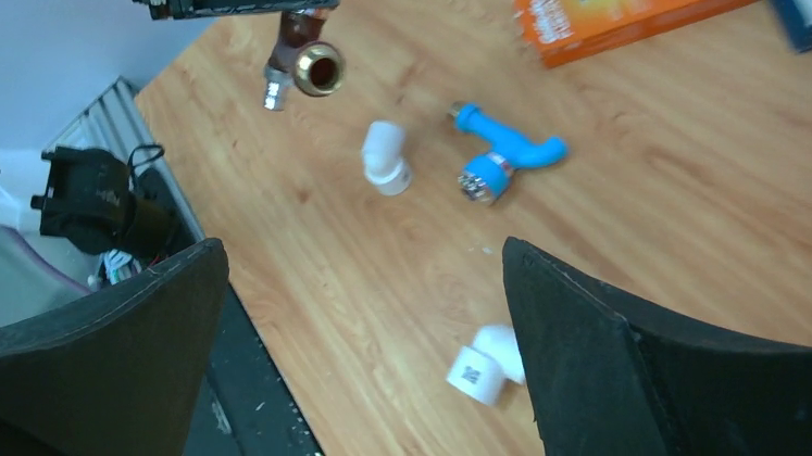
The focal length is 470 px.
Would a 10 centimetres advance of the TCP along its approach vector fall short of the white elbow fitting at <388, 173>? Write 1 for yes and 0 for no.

1

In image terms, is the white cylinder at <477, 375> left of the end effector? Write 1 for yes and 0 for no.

0

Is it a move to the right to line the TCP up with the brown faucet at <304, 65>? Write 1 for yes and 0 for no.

0

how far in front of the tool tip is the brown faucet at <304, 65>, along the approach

The brown faucet at <304, 65> is 11.1 centimetres ahead.

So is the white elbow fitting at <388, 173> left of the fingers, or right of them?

I'd say right.

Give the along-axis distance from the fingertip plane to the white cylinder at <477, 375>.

Roughly 2.8 centimetres.

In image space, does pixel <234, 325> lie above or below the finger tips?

In the picture, pixel <234, 325> is below the finger tips.

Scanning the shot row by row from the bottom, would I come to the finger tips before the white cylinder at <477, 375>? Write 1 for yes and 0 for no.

0.

